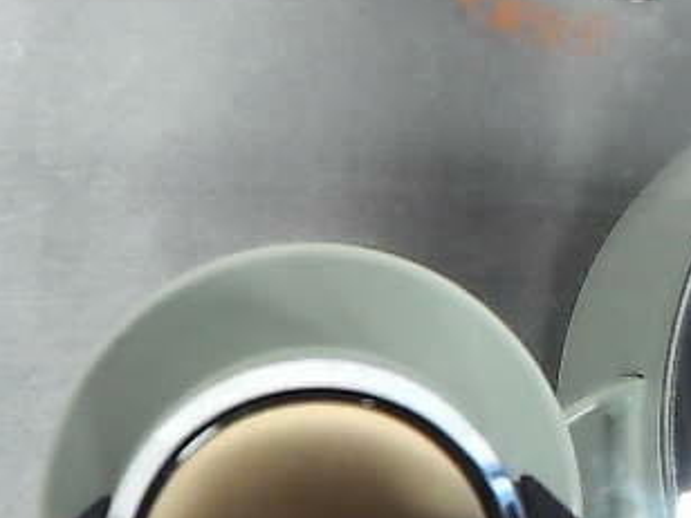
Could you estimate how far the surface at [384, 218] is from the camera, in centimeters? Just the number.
40.3
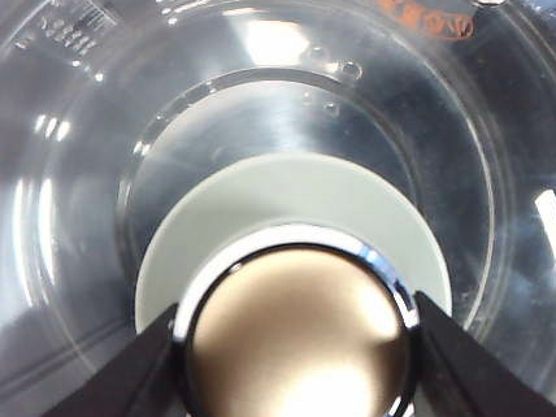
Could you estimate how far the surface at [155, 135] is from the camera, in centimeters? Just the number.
25.9
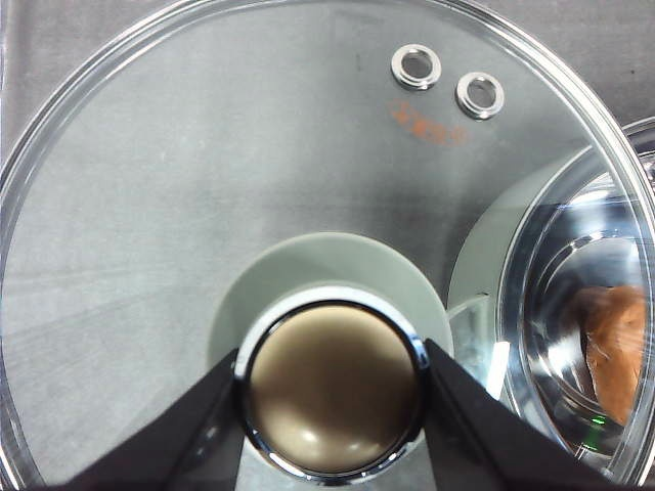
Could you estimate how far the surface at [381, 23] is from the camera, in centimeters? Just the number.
42.7
